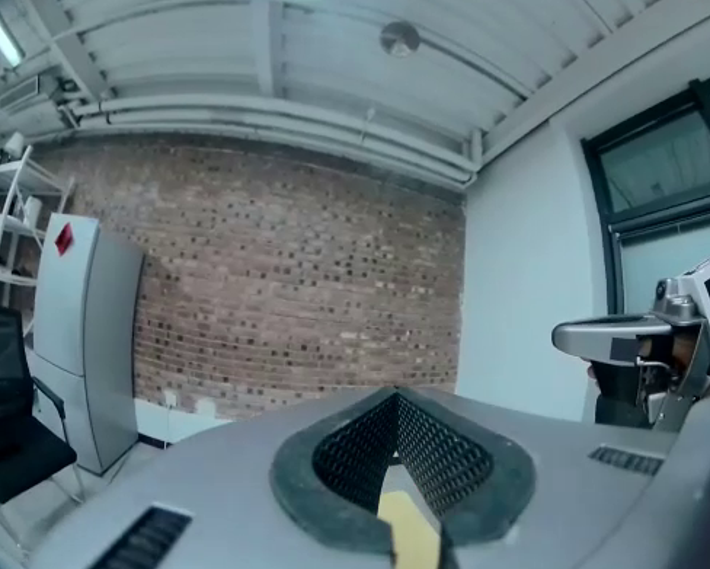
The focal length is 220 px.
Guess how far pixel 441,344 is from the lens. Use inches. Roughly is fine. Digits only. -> 67
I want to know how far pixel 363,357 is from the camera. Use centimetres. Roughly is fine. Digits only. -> 157
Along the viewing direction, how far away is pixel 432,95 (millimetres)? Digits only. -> 1226
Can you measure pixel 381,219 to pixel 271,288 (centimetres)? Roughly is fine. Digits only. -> 98
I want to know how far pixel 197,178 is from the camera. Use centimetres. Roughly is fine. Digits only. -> 144
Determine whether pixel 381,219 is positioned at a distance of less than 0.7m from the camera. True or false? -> False
